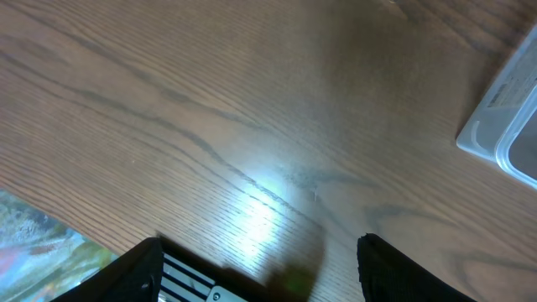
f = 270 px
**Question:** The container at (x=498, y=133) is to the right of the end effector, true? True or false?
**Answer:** true

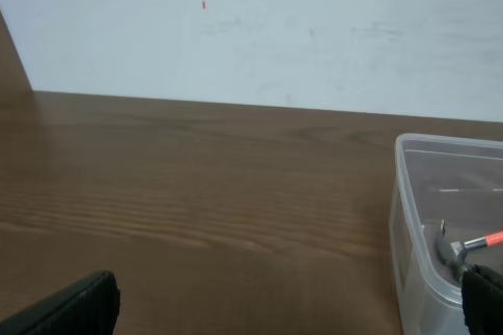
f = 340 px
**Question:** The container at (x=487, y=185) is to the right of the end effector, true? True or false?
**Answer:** true

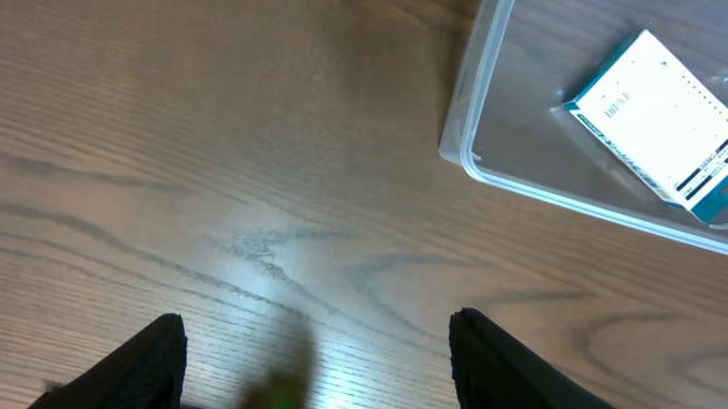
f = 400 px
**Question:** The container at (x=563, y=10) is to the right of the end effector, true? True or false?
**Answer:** true

